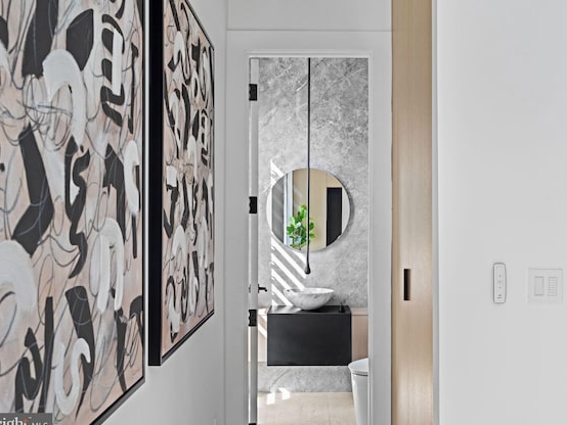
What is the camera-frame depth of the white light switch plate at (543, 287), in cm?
189.7
